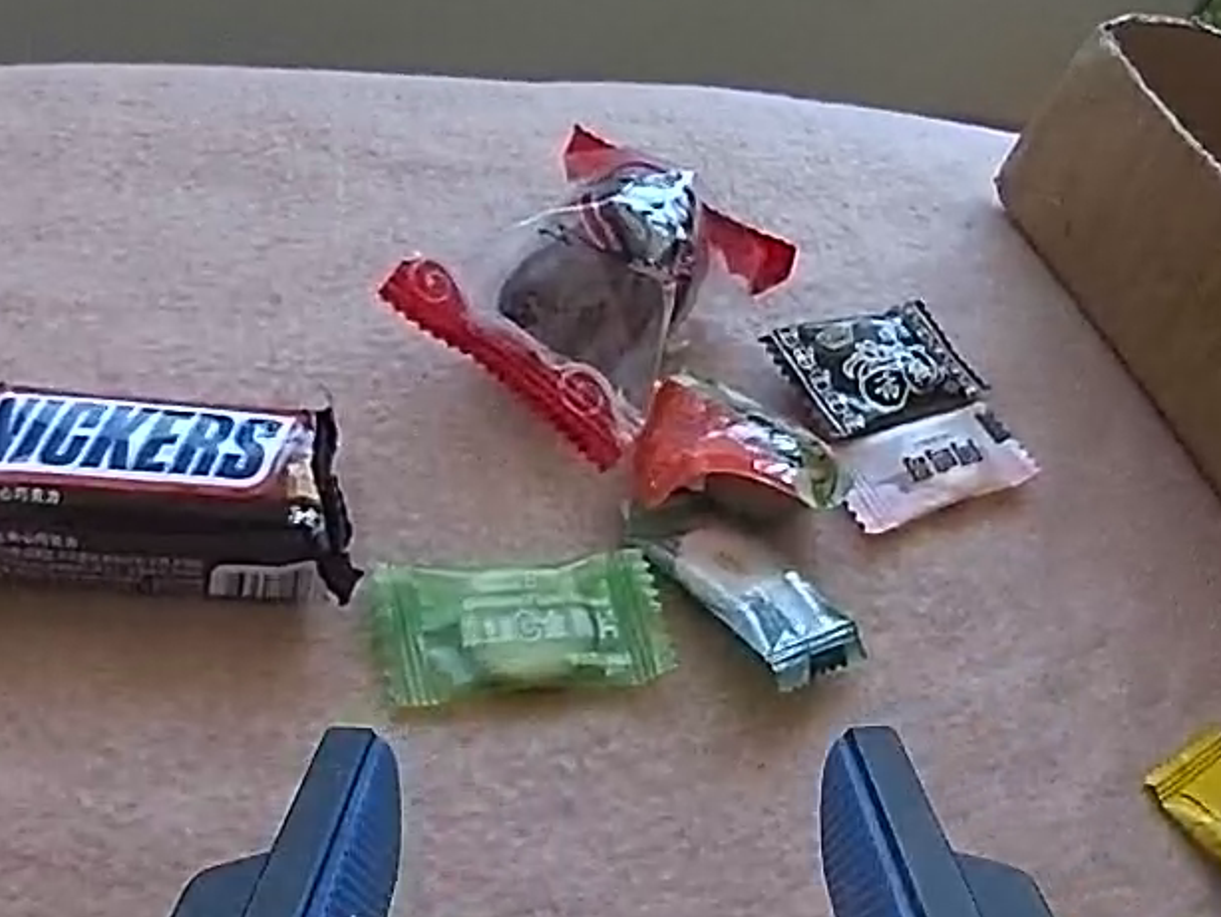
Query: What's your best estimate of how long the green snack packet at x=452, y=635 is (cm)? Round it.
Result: Around 5 centimetres.
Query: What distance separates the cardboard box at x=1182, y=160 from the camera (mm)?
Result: Around 261 millimetres.
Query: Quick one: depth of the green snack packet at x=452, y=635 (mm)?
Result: Around 192 millimetres.
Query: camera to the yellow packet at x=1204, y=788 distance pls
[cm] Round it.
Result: Around 22 centimetres.
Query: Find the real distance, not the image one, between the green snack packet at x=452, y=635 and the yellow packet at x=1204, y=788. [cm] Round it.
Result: Around 15 centimetres.
